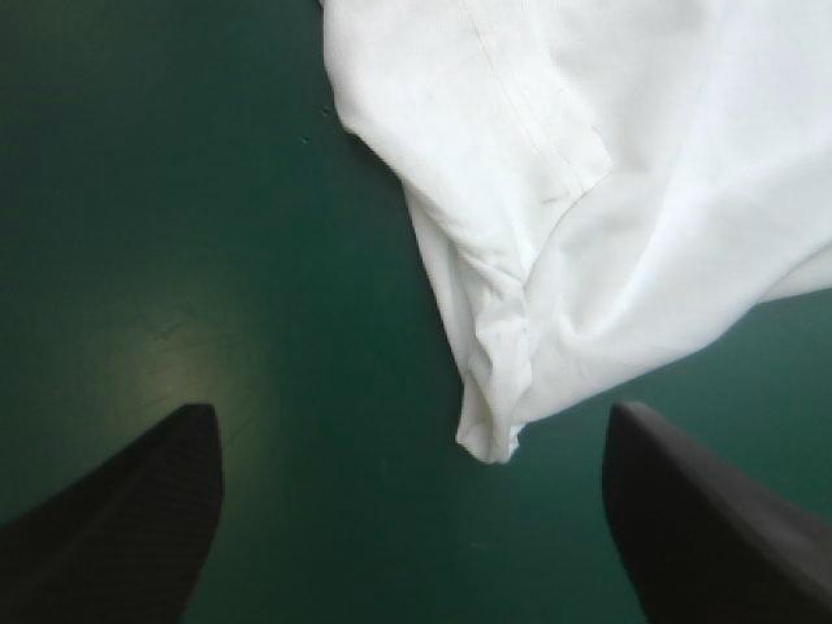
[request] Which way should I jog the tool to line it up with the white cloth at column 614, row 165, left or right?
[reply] Right
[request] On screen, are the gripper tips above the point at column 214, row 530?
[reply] Yes
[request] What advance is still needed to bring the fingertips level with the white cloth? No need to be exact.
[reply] Approx. 15 centimeters
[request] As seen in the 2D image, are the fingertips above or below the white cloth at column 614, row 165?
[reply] Below
